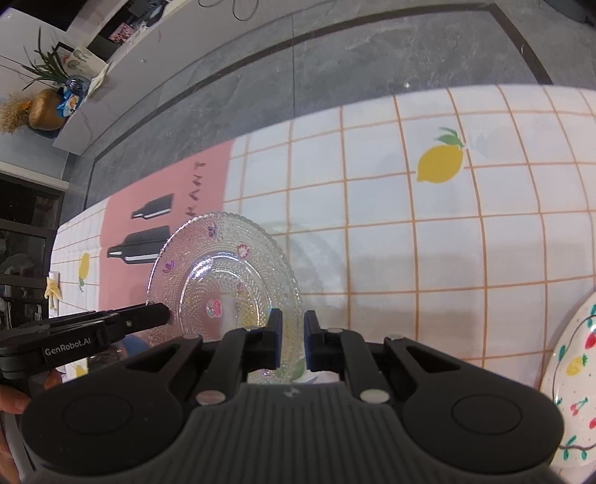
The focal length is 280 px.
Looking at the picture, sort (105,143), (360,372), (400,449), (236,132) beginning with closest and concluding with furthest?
(400,449)
(360,372)
(236,132)
(105,143)

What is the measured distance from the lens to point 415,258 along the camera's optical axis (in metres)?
0.186

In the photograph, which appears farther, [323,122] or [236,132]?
[236,132]

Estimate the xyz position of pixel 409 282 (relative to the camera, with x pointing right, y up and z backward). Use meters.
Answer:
(0.082, -0.023, -0.186)

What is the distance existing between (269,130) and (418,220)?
17.4 cm

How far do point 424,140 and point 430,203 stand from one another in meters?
0.053

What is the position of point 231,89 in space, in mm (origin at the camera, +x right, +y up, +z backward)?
(-238, 614, -919)

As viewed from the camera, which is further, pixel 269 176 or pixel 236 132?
pixel 236 132

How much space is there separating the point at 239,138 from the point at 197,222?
14.2 cm

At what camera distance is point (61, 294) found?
1.745 feet

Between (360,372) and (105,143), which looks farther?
(105,143)

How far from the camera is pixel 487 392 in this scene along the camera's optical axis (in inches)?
1.95

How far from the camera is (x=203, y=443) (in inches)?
1.58

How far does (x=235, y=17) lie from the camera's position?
2.782 ft

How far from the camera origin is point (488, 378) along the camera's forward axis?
0.178 feet

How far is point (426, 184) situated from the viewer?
188 mm

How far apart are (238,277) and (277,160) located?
0.406ft

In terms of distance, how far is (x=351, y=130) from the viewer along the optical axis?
0.222 m

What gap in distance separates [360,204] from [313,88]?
27.70 inches

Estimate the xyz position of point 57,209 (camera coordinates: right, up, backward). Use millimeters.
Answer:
(-2305, 409, -1972)

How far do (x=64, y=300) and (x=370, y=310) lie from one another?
0.712m

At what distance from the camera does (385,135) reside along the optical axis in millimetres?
207

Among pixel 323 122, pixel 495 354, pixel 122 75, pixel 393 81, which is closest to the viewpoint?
pixel 495 354
